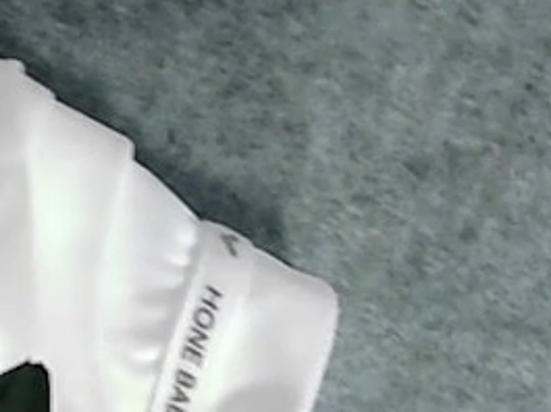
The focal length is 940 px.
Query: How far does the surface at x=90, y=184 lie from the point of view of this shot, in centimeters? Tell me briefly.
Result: The camera is 16.5cm from the surface at x=90, y=184.
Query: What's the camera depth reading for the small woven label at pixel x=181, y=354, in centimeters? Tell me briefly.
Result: Roughly 16.9cm from the viewpoint.
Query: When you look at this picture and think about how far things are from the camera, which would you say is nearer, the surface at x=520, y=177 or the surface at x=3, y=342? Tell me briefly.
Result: Pretty sure it's the surface at x=3, y=342.
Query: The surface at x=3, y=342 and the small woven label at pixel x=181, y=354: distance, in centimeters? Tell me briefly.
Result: Straight line: 3.2cm.
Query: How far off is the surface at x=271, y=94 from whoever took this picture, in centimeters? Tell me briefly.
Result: 19.0cm, roughly.
